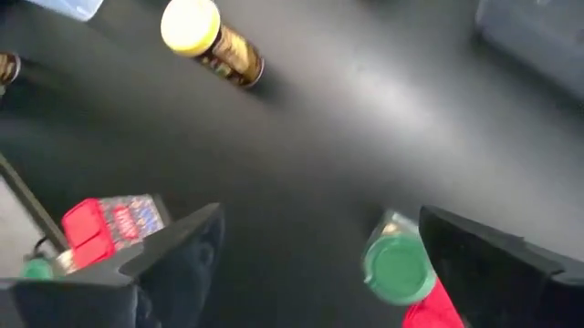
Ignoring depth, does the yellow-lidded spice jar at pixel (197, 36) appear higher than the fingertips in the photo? yes
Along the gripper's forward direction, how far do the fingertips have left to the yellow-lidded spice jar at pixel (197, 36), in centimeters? 16.8
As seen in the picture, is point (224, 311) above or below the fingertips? below
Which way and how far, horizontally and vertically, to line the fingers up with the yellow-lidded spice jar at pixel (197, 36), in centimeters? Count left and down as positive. (+9.3, -7.1)
